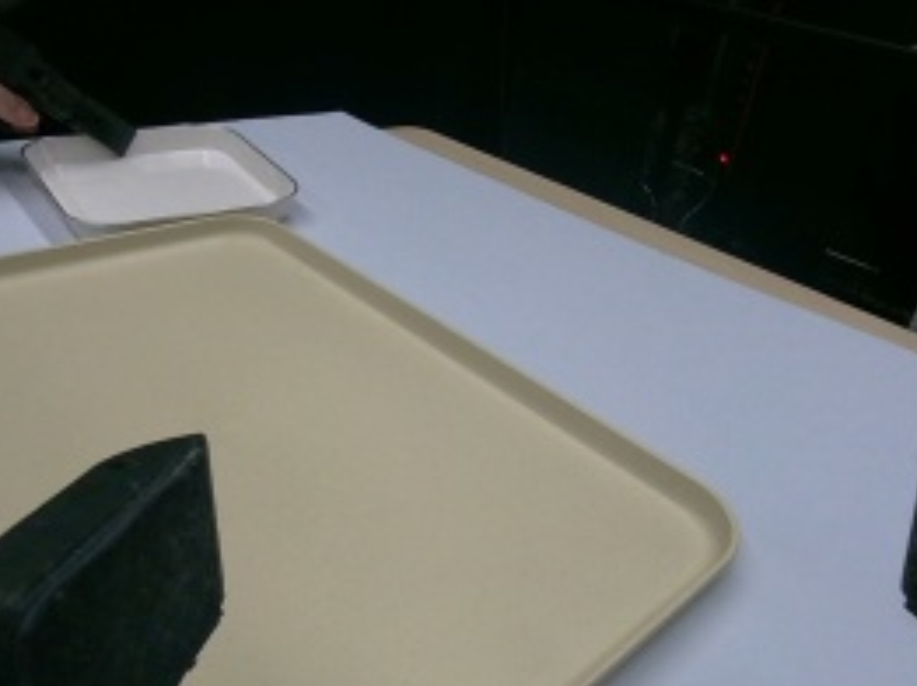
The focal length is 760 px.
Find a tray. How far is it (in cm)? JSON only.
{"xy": [467, 544], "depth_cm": 28.7}
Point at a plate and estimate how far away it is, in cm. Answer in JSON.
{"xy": [190, 169], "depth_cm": 58.6}
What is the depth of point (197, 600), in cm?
8.4
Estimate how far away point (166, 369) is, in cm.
35.6
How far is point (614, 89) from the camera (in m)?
1.68
